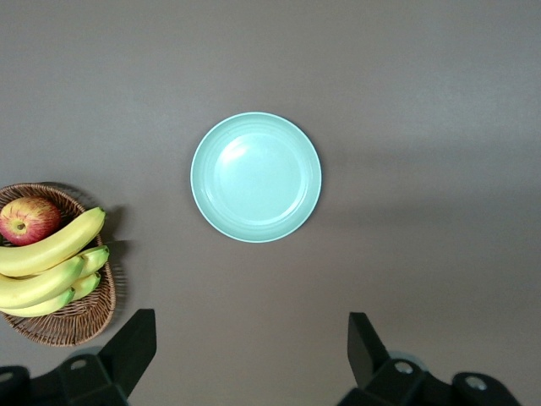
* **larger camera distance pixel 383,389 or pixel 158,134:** pixel 158,134
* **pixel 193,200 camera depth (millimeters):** 530
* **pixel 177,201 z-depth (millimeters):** 531
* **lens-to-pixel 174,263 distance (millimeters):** 551
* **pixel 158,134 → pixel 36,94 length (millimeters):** 195
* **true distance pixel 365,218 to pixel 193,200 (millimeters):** 279
